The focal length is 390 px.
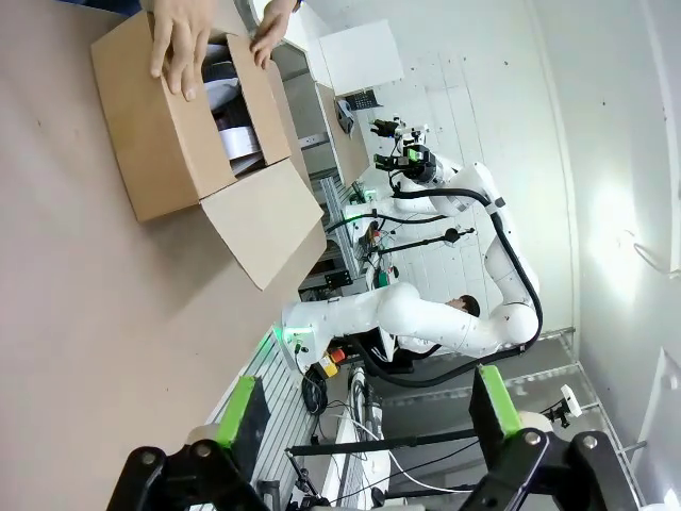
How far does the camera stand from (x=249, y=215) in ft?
1.675

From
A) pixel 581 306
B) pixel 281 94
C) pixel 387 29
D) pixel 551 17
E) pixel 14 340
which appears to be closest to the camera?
pixel 14 340

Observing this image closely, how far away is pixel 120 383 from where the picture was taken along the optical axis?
0.362 m

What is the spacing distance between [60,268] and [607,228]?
3.486 meters

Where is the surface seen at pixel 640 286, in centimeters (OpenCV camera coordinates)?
(231.7, 19.8, 235.4)

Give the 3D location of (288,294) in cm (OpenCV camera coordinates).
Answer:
(-11.5, 7.3, 85.2)

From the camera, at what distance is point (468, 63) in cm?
287.7

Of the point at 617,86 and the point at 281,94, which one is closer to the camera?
the point at 281,94

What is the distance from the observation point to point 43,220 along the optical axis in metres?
0.300

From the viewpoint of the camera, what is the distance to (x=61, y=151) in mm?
328

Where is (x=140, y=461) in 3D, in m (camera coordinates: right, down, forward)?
(-0.059, 0.059, 0.093)

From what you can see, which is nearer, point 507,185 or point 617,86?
point 617,86

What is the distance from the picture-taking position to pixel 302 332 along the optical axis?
3.467ft

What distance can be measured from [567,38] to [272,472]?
345.8cm

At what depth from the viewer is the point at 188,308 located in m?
0.512

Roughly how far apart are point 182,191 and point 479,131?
3197mm

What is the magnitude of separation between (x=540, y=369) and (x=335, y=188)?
9.827ft

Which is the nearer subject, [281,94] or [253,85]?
[253,85]

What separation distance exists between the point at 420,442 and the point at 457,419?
2963 millimetres

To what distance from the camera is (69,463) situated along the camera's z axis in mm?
265

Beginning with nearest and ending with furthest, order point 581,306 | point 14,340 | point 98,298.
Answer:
1. point 14,340
2. point 98,298
3. point 581,306

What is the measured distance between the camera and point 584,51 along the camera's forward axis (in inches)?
88.34

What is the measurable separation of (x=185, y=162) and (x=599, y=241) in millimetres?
3489
